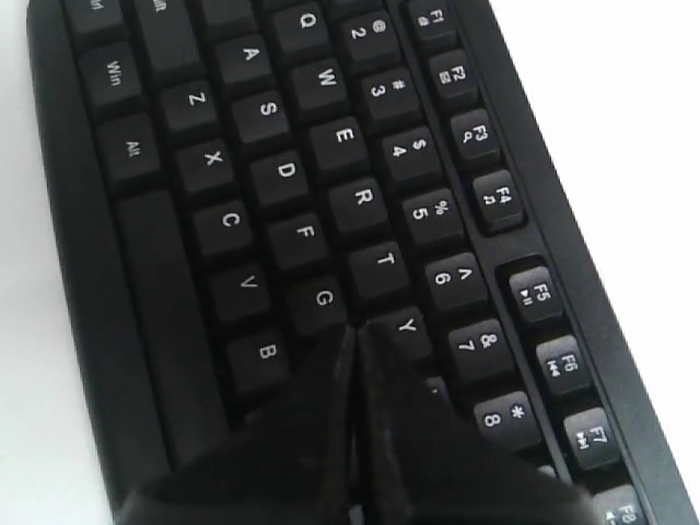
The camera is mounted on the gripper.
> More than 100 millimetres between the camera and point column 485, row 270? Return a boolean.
True
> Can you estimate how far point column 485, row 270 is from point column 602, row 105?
75 millimetres
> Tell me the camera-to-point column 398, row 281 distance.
147 millimetres
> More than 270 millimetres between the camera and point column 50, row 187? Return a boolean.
False
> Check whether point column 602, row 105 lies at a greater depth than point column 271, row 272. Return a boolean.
True
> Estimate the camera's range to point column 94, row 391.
150 millimetres
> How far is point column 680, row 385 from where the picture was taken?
162 millimetres
